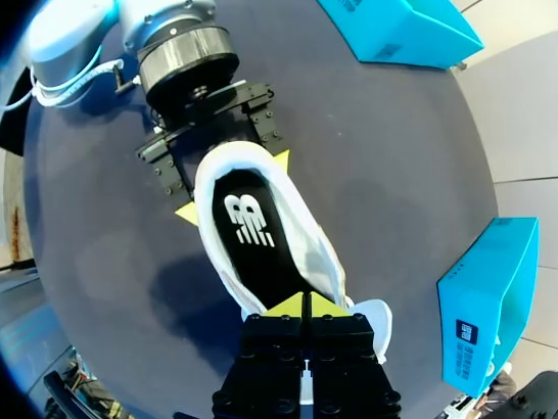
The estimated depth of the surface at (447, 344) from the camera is 0.29 meters.
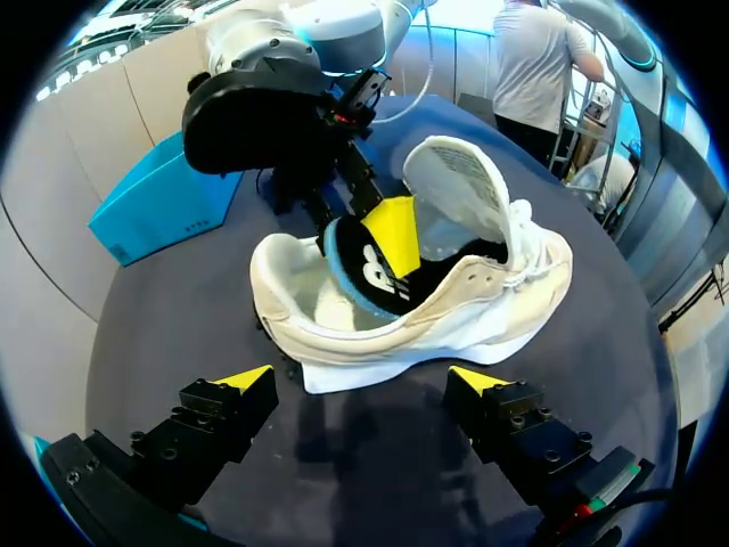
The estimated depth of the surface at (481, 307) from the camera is 0.12 meters.
